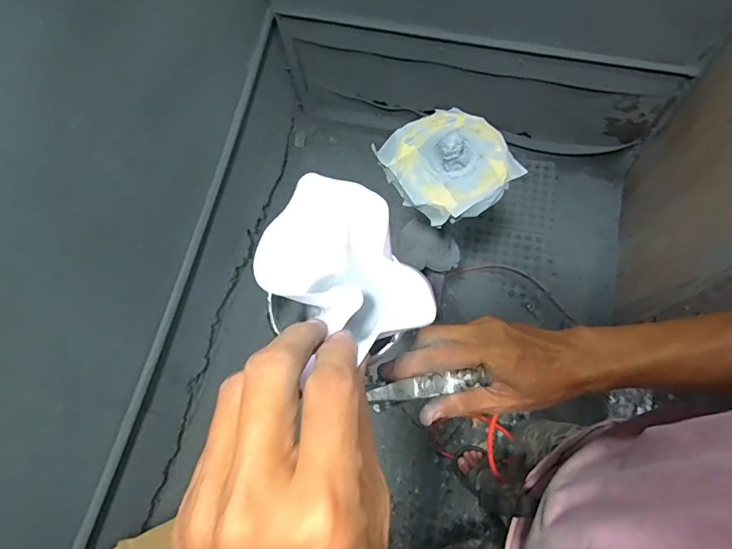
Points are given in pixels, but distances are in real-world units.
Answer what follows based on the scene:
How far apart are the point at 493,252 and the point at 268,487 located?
148.2 cm

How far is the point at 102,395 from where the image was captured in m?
1.040

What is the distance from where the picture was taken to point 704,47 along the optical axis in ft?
3.445

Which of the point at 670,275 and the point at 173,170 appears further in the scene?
the point at 173,170

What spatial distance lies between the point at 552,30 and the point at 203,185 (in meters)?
1.031

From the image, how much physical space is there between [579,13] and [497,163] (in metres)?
0.779

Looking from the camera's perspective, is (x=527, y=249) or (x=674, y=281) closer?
(x=674, y=281)

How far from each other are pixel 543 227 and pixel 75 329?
4.513 feet

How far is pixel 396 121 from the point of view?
1.716m

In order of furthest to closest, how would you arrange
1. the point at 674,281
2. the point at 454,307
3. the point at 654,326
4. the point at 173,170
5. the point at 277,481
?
the point at 454,307, the point at 173,170, the point at 674,281, the point at 654,326, the point at 277,481

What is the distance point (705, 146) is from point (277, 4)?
1247 mm

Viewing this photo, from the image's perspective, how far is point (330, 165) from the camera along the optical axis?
165.7 centimetres

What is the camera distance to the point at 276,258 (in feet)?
0.789

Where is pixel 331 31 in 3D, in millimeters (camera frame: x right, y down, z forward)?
(-104, -768, 1437)

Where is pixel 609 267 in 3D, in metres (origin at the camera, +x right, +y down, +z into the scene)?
(0.802, -0.025, 1.424)

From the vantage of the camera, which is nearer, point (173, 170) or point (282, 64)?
point (173, 170)

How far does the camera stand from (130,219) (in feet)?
3.607

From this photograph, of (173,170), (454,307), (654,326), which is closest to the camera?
(654,326)

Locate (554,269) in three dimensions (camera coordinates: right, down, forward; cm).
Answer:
(63.8, -1.8, 147.6)

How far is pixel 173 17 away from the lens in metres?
1.109

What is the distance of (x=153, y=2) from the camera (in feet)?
3.470

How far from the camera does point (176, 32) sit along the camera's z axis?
112.9 cm

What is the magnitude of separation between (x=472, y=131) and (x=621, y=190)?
1.153 m
